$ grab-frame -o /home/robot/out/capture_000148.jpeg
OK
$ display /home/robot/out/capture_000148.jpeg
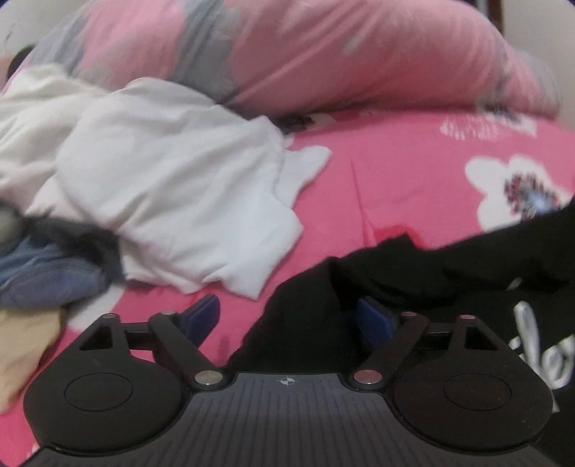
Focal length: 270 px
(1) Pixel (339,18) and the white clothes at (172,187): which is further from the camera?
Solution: pixel (339,18)
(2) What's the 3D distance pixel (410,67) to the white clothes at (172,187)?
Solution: 43 centimetres
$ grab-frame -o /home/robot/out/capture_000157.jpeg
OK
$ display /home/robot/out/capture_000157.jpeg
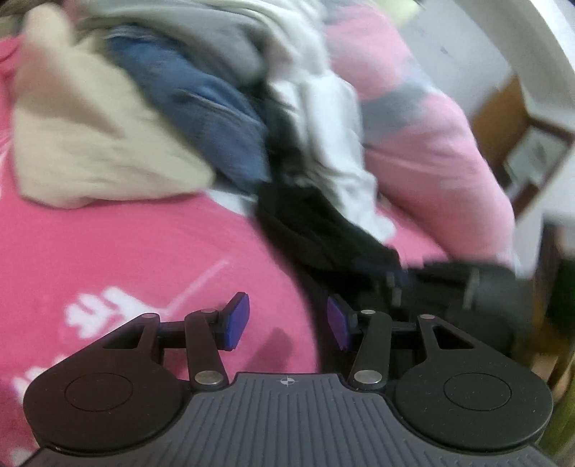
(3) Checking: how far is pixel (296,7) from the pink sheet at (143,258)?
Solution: 35 centimetres
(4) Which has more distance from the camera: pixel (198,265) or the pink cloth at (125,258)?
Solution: pixel (198,265)
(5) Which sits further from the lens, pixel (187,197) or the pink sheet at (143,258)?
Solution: pixel (187,197)
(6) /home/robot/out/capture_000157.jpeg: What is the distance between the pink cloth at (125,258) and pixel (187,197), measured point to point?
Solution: 9 centimetres
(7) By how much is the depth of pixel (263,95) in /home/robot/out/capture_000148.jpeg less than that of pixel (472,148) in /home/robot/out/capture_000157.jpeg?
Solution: 10 centimetres
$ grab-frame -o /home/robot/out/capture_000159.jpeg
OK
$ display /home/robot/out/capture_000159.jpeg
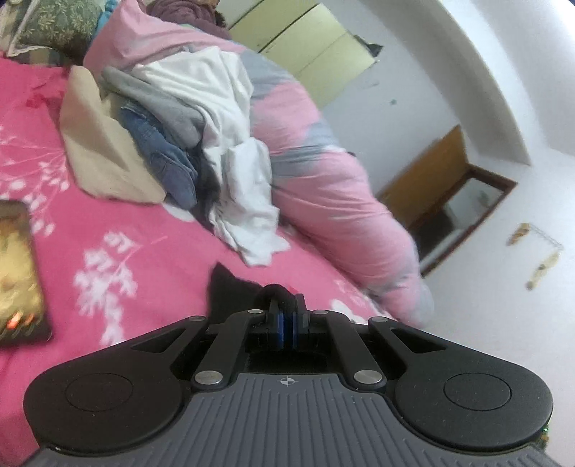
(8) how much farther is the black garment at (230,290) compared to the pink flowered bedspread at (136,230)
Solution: 7 centimetres
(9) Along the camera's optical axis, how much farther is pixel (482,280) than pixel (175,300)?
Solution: 137 centimetres
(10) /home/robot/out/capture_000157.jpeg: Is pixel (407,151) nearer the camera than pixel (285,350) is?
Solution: no
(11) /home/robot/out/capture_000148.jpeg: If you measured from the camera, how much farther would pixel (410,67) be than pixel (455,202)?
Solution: 11 centimetres
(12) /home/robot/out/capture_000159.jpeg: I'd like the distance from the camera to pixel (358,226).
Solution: 80 centimetres
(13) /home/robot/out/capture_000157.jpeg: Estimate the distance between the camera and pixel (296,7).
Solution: 26 centimetres
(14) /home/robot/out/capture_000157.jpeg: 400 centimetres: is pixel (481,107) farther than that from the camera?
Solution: no
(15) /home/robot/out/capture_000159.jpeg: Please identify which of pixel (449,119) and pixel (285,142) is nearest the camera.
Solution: pixel (285,142)
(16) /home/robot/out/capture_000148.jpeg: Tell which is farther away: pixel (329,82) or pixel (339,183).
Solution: pixel (329,82)
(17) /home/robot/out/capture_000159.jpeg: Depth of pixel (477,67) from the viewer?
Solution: 153 centimetres
